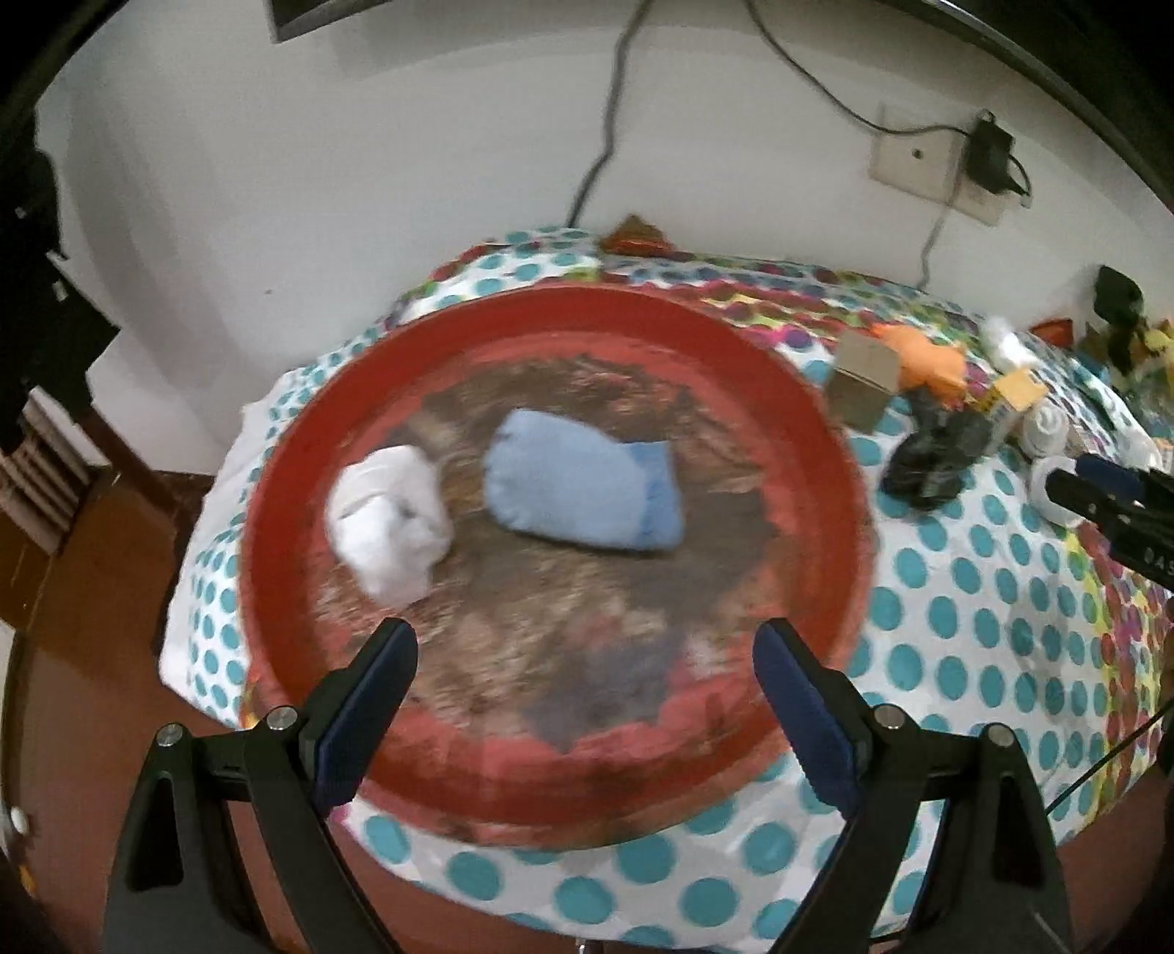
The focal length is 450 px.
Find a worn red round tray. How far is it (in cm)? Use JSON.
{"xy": [585, 700], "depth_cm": 17.7}
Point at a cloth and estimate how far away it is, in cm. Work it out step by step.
Location: (560, 478)
Endpoints: (483, 462), (679, 502)
Apparent span = sqrt((679 - 483)^2 + (502 - 462)^2) = 200 px
Real span ≈ 9.9 cm
Distance = focal length * real span / apparent span = 450 * 9.9 / 200 = 22.3 cm
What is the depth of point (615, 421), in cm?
26.6
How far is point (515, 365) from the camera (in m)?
0.303
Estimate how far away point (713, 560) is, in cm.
21.1
